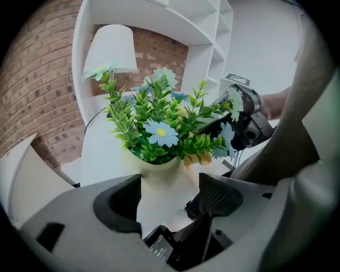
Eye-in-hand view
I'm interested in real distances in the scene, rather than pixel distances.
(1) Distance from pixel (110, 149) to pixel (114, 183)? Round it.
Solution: approximately 0.19 meters
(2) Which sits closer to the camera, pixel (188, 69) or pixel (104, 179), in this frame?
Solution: pixel (104, 179)
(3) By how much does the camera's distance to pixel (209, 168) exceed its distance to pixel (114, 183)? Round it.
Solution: approximately 0.14 meters
